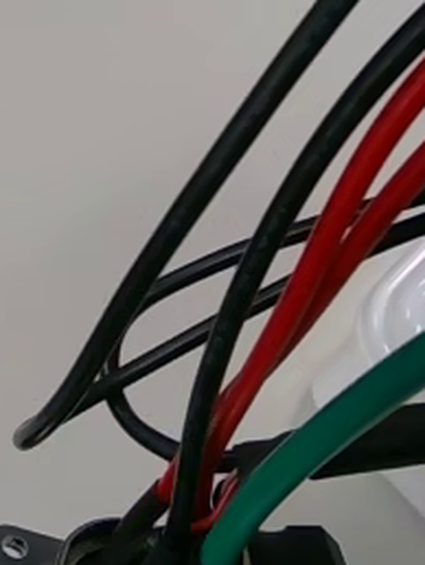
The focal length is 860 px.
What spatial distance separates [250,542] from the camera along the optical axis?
9.7cm

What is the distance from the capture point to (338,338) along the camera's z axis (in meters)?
0.382

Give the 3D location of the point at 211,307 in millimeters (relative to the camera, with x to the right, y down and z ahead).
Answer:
(-1, 10, 374)

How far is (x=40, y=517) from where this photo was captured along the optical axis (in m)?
0.339

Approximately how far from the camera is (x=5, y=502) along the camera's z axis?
13.35 inches

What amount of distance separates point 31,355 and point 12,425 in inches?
1.16

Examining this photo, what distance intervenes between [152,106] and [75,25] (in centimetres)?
6.2

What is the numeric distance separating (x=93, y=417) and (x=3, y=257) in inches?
3.15

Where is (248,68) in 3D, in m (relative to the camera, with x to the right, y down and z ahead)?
(0.018, -0.108, 0.428)

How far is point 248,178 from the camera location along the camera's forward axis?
15.86 inches

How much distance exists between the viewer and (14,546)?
0.346 feet

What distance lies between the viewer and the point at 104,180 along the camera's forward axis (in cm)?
39.5

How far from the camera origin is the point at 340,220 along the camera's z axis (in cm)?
8.7

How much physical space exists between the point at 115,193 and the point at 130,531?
0.305 metres

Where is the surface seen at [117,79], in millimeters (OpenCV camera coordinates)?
(-47, -100, 415)

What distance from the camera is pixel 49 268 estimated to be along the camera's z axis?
0.376 metres
